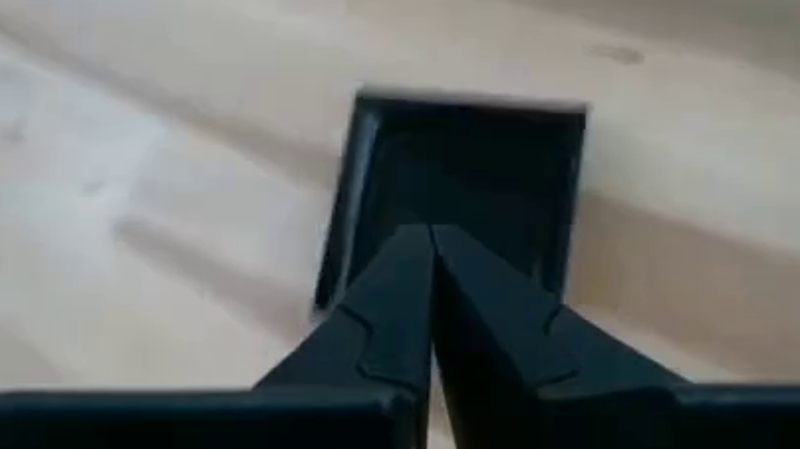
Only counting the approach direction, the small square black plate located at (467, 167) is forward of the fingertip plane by 63mm.
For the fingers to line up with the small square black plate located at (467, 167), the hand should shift 14mm right.
